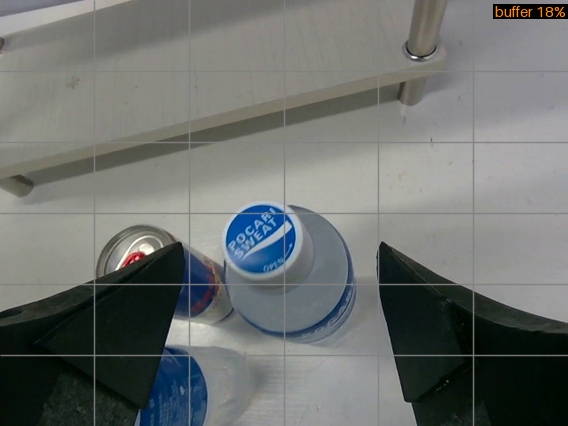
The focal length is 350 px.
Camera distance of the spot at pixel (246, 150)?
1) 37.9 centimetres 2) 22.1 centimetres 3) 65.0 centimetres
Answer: 1
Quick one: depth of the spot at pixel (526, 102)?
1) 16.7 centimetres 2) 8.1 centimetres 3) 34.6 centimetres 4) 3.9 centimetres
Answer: 3
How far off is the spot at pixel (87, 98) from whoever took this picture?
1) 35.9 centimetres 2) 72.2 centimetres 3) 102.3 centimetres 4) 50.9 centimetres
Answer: 1
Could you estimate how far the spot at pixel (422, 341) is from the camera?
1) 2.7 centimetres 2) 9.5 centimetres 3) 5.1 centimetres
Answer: 2
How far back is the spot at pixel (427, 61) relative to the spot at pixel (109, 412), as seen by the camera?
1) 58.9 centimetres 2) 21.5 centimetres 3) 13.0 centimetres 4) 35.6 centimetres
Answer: 2
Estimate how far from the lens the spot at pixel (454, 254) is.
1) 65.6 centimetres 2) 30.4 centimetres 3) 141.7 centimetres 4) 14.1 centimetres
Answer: 2
